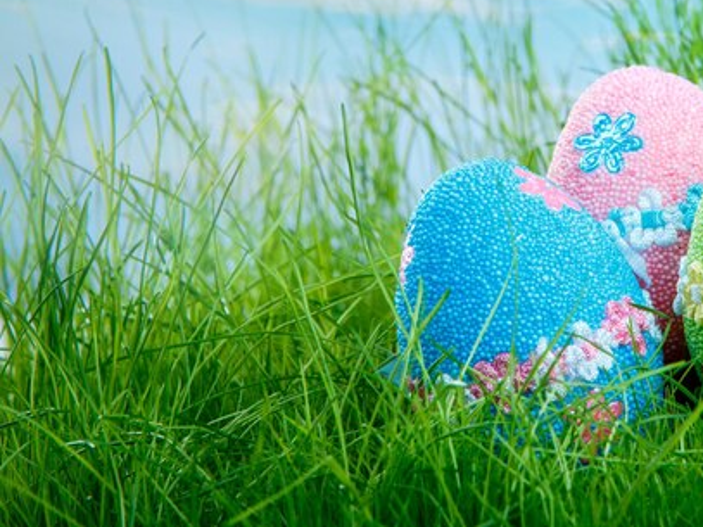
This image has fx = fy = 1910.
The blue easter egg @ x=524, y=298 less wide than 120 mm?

yes

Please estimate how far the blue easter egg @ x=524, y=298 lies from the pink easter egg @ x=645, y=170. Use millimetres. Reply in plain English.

The blue easter egg @ x=524, y=298 and the pink easter egg @ x=645, y=170 sit about 57 mm from each other.

